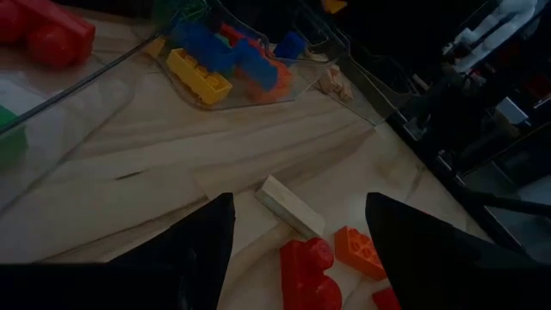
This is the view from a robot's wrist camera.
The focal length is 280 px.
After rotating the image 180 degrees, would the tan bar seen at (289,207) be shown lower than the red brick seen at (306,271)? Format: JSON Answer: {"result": "yes"}
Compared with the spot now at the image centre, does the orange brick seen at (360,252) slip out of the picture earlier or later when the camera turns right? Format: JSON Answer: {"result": "later"}
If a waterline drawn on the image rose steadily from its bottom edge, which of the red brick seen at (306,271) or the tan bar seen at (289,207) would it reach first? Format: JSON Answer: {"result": "the red brick"}
